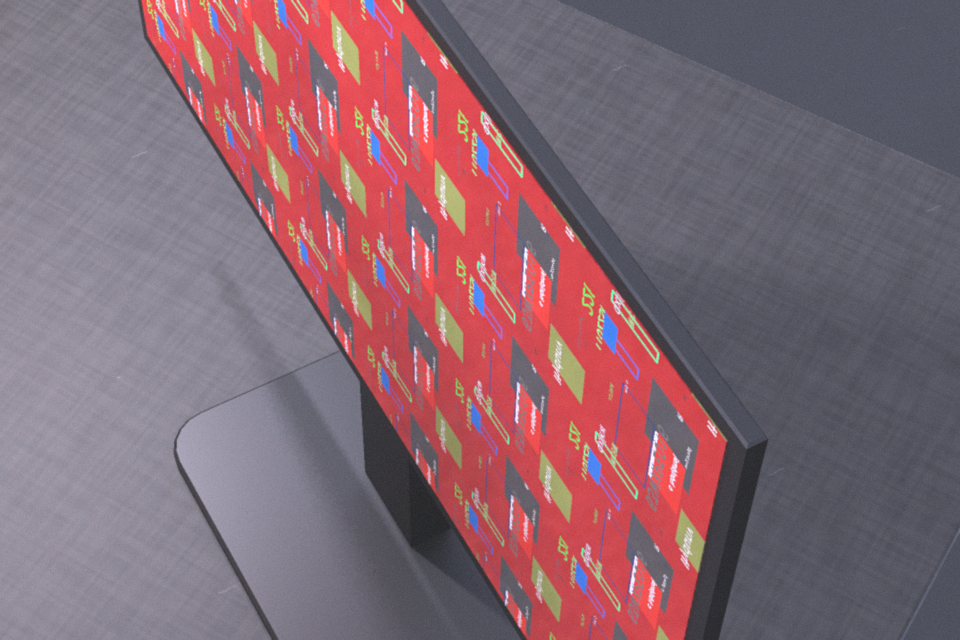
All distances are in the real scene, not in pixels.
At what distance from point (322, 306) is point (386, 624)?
0.184 metres

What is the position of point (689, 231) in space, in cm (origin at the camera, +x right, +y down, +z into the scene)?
(13.0, -5.5, 127.7)

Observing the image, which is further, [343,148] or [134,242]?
[134,242]

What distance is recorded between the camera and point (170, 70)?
3.761 feet

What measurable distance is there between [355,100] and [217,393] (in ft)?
1.289

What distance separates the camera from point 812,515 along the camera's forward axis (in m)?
1.162

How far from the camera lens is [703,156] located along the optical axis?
1.312 metres

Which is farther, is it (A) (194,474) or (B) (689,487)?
(A) (194,474)

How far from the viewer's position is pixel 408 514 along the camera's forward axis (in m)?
1.108

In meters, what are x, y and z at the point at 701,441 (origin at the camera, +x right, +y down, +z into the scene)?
(0.071, 0.039, 0.656)

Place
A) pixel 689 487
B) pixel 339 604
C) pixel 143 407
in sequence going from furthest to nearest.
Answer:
pixel 143 407 → pixel 339 604 → pixel 689 487

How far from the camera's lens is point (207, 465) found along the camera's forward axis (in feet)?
3.817

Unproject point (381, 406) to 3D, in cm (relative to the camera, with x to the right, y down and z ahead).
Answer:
(-4.9, 4.3, 102.1)

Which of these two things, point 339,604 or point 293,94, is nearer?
point 293,94

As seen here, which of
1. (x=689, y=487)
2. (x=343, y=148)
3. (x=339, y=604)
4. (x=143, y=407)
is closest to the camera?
(x=689, y=487)

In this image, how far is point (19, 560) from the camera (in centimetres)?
113.8

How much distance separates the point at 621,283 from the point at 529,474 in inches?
7.61

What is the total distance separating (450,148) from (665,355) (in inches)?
5.85

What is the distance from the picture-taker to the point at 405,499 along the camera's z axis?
3.610ft

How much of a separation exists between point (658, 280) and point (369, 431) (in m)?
0.237

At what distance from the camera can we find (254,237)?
1269 millimetres

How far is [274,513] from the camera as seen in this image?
1.146 m

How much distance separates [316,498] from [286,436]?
0.147 feet
